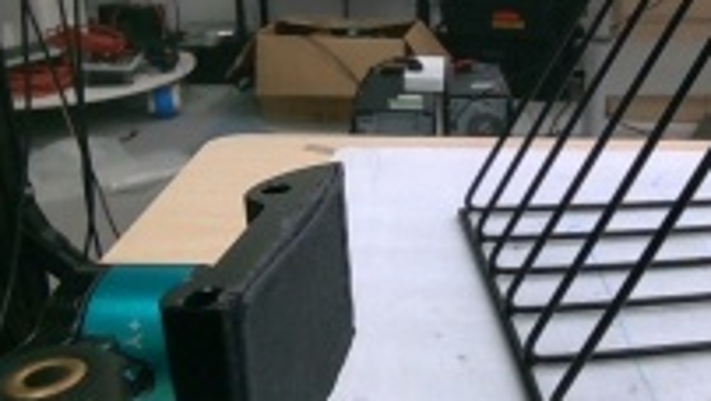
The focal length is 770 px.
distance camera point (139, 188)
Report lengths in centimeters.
Approximately 216 cm
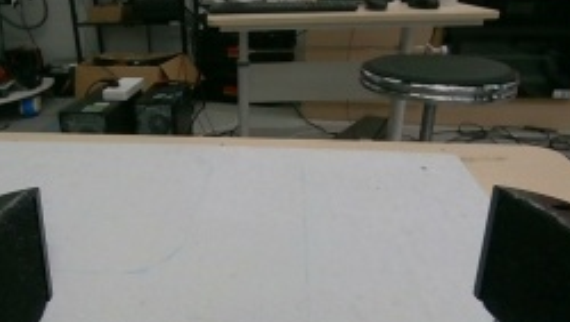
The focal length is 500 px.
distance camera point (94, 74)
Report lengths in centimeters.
Approximately 253 cm
